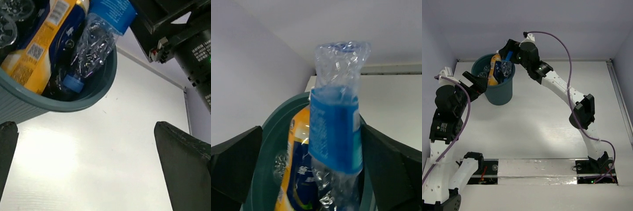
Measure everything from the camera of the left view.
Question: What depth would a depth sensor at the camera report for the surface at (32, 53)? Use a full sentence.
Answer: The surface at (32, 53) lies at roughly 29.1 cm from the camera.

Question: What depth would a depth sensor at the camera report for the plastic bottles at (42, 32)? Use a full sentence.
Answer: The plastic bottles at (42, 32) lies at roughly 29.7 cm from the camera.

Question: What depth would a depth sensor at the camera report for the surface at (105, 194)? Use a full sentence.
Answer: The surface at (105, 194) lies at roughly 58.4 cm from the camera.

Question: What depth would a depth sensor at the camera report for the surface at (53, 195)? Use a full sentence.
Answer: The surface at (53, 195) lies at roughly 49.3 cm from the camera.

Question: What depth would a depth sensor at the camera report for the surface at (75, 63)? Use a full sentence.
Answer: The surface at (75, 63) lies at roughly 35.1 cm from the camera.

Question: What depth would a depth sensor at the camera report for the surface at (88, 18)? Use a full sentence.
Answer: The surface at (88, 18) lies at roughly 34.3 cm from the camera.

